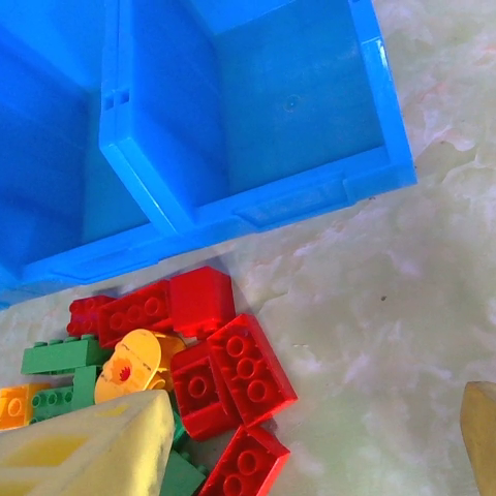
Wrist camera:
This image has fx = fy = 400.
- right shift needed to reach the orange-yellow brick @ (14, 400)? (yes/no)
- No.
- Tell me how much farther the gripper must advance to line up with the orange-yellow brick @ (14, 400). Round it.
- 0.16 meters.
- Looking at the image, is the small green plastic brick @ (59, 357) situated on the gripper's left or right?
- Left.
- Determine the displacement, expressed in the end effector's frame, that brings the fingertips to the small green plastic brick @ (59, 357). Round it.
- Left 0.19 meters, down 0.12 meters, forward 0.17 meters.
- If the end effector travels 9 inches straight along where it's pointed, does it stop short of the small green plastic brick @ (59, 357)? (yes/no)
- No.
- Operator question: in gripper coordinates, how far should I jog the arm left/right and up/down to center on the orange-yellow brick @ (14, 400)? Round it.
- Left 0.23 meters, down 0.17 meters.
